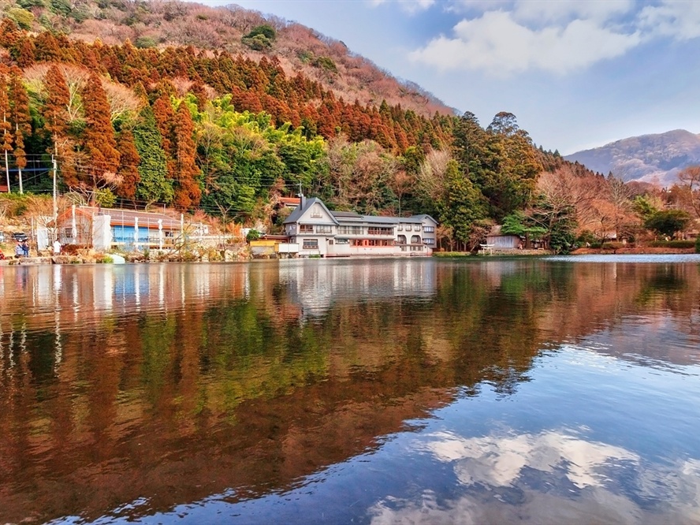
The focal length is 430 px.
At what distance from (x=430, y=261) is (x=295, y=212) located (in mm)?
15944

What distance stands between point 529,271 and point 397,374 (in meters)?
19.0

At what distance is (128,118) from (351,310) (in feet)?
121

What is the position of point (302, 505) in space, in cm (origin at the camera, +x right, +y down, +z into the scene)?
(-27, 139, 247)

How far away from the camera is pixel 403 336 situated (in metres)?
6.68

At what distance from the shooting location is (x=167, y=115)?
130 ft

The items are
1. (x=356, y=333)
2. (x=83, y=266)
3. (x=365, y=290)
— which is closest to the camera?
(x=356, y=333)

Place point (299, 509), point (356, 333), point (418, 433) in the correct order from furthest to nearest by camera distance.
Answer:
point (356, 333) → point (418, 433) → point (299, 509)

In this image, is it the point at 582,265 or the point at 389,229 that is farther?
the point at 389,229

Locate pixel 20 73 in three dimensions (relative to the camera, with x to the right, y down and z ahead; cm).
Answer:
(-2684, -1540, 3460)

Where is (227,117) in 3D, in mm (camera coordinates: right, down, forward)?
(-13304, -15783, 46611)

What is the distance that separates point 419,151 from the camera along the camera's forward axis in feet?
182

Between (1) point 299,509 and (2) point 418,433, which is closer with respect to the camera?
(1) point 299,509

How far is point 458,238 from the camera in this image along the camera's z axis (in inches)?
1973

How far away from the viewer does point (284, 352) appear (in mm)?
5683

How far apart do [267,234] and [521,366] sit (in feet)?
134

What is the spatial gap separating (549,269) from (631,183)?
202 feet

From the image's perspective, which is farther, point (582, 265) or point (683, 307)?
point (582, 265)

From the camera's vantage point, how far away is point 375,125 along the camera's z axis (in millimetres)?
61175

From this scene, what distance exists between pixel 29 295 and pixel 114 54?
1940 inches

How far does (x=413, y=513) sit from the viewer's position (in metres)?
2.45

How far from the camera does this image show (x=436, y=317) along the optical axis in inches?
332

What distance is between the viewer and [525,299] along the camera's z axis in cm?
1111
